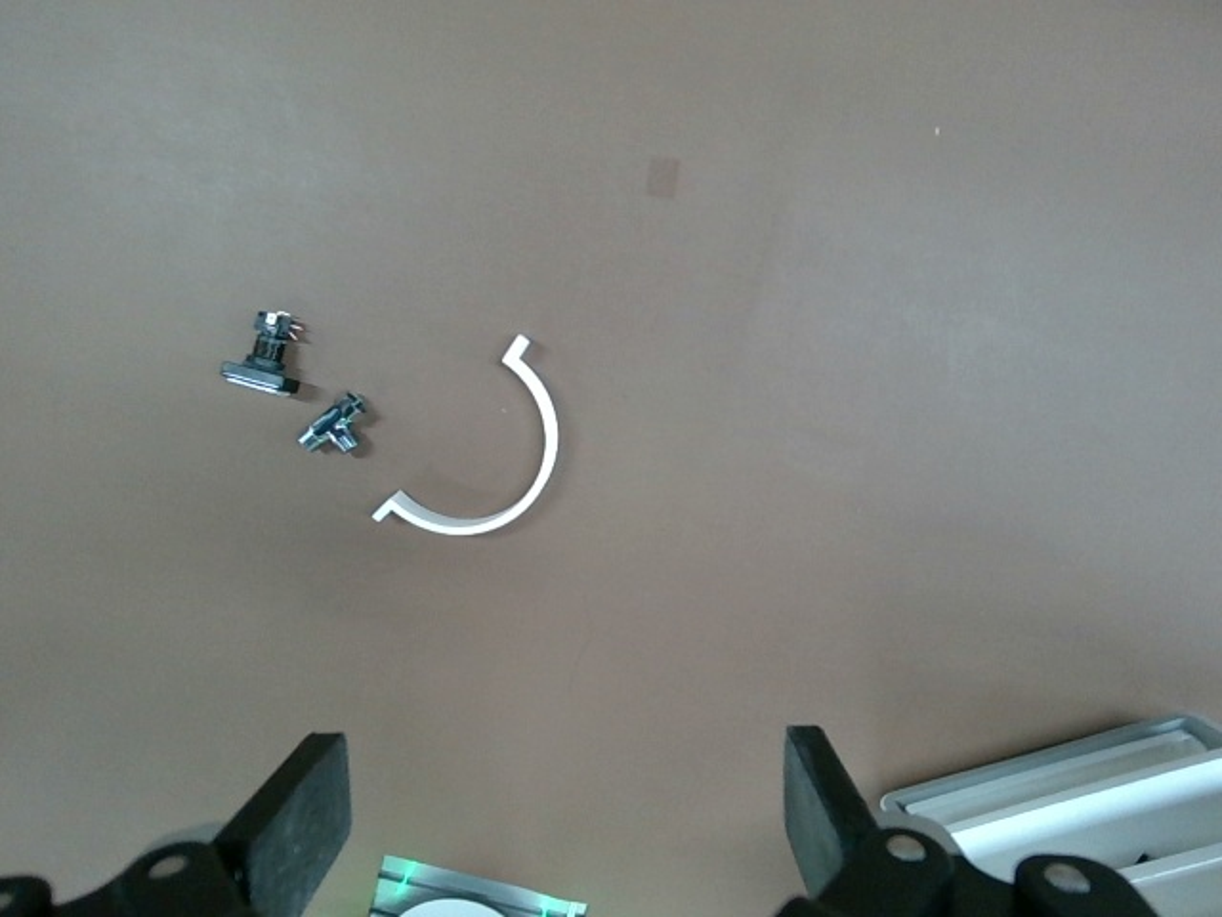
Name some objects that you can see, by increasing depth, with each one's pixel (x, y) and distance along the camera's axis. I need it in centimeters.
- gray box: [1142, 801], 56.2 cm
- metal pipe fitting: [335, 425], 60.0 cm
- white curved plastic handle: [403, 505], 61.3 cm

